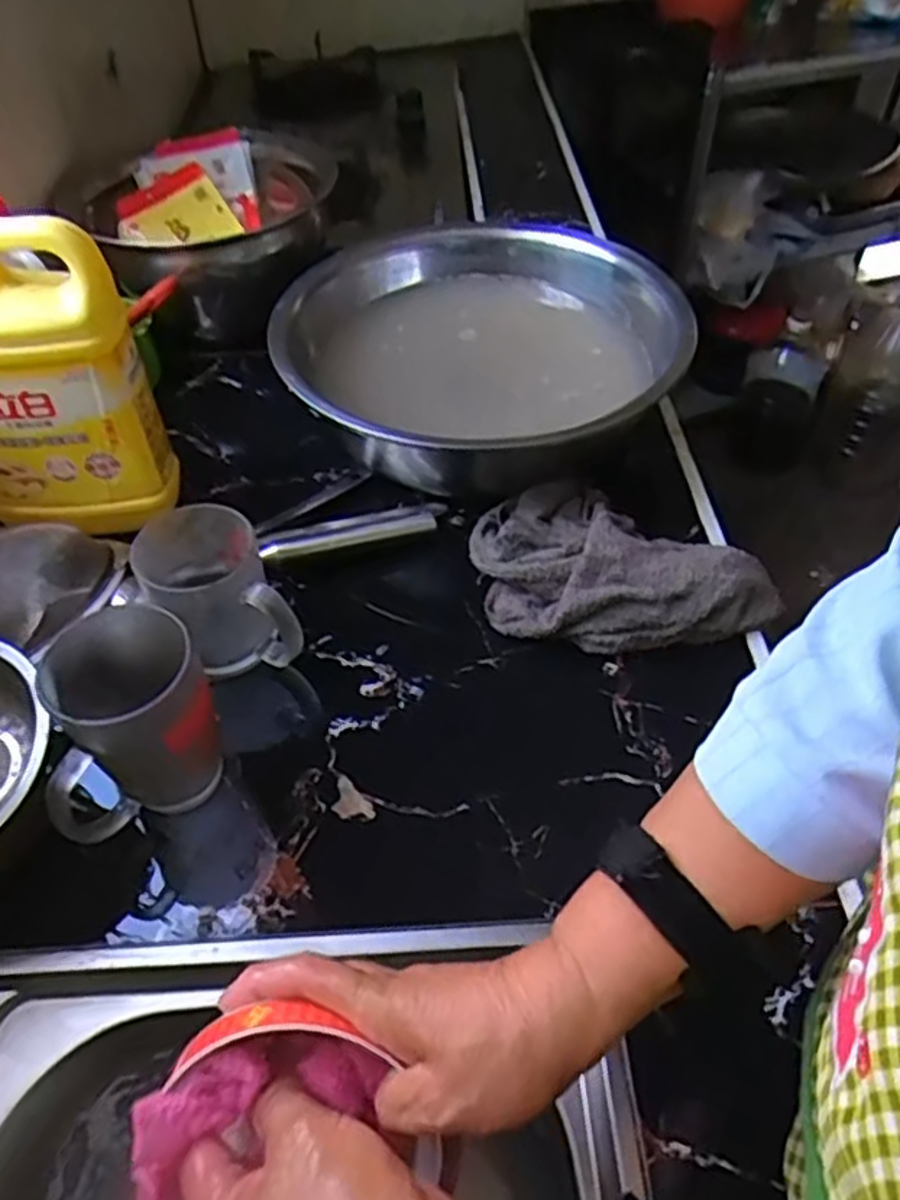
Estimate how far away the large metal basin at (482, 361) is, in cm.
74.3
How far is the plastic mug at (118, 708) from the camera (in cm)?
48.4
